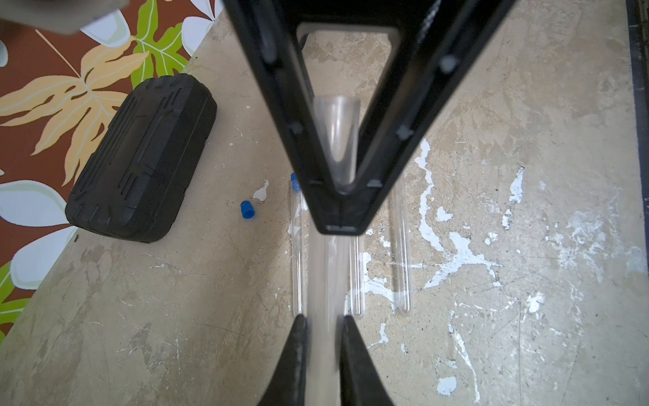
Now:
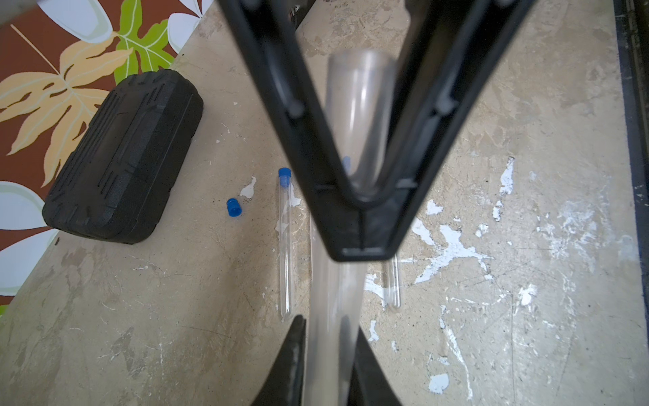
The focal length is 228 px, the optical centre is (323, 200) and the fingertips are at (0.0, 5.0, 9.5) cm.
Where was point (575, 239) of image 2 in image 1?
[584, 249]
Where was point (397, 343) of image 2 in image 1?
[406, 345]
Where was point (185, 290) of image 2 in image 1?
[200, 289]
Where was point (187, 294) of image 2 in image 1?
[202, 293]
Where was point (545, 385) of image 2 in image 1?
[551, 390]
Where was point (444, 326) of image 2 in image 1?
[452, 331]
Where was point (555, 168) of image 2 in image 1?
[565, 178]
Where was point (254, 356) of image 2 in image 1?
[267, 354]
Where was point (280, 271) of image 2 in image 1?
[292, 273]
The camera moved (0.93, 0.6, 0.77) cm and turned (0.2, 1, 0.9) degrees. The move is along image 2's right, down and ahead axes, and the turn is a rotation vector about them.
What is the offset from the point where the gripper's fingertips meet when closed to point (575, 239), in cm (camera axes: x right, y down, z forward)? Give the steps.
Match in image 1: (584, 249)
Lens distortion: small
Without the rotation = (584, 249) rotated by (-0.2, -1, -0.9) degrees = (576, 245)
Parallax in y = 245 - 239 = 6 px, too small to triangulate
Estimated depth ≈ 19.6 cm
Right of the camera ≈ 21.8 cm
Down from the camera ≈ 3.1 cm
From the fingertips = (right, down, depth) - fingertips = (21.8, 3.1, 19.6) - (0.0, 5.0, 9.5) = (21.8, -1.9, 10.1) cm
If I closed now, would that point be between the fingertips? no
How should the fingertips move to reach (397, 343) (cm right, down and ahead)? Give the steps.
Match in image 1: (406, 345)
Lens distortion: small
Without the rotation = (406, 345) rotated by (-0.2, -1, -0.9) degrees = (404, 344)
Parallax in x = 404 - 397 = 7 px, too small to triangulate
Estimated depth ≈ 20.1 cm
Right of the camera ≈ 6.5 cm
Down from the camera ≈ 11.8 cm
From the fingertips = (right, down, depth) - fingertips = (6.5, 11.8, 20.1) - (0.0, 5.0, 9.5) = (6.5, 6.8, 10.6) cm
If I closed now, would that point be between the fingertips? no
